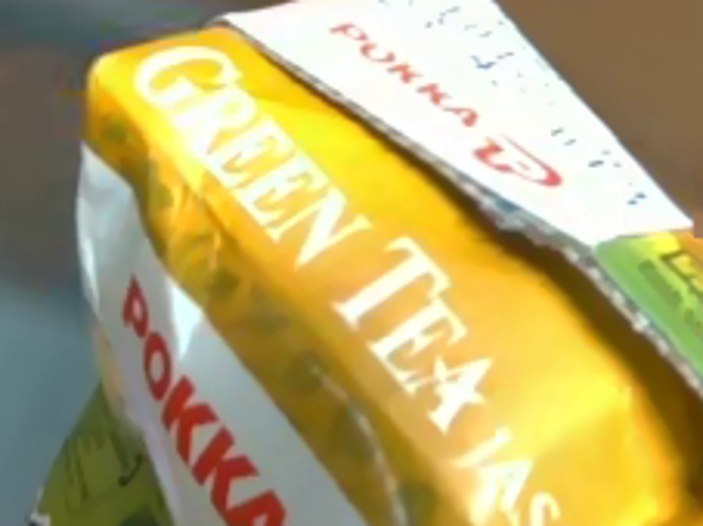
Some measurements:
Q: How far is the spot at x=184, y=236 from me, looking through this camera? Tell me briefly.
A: 7.4 cm or so.
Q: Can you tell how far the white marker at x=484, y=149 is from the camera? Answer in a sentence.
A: There isn't a white marker in this view.
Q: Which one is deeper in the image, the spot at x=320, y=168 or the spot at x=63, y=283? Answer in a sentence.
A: I think the spot at x=63, y=283.
